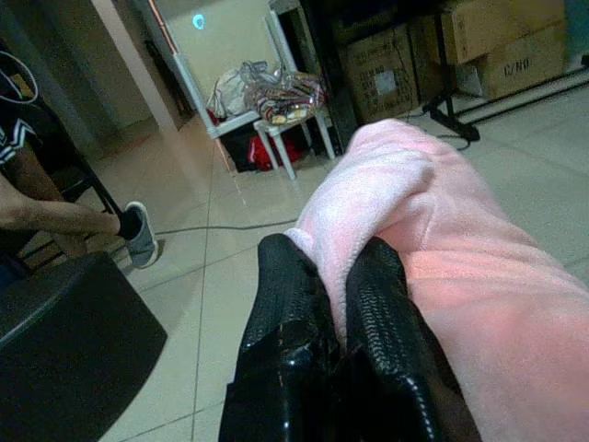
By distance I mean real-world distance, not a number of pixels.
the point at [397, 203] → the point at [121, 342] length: 998 mm
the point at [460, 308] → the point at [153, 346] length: 1071 mm
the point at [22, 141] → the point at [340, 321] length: 1378 mm
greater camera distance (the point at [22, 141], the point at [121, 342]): The point at [22, 141]
